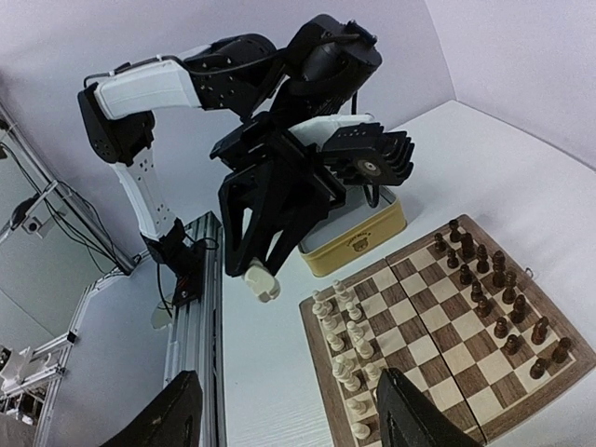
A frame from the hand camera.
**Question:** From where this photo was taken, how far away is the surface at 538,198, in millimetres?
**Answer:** Looks like 403 mm.

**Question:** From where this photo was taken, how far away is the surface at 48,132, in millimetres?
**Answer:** Looks like 638 mm.

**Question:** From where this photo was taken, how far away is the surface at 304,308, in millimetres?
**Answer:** Looks like 458 mm.

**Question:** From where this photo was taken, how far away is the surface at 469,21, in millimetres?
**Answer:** Looks like 522 mm.

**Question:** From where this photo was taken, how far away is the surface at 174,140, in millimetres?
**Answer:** Looks like 726 mm.

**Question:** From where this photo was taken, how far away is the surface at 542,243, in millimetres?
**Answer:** Looks like 350 mm.

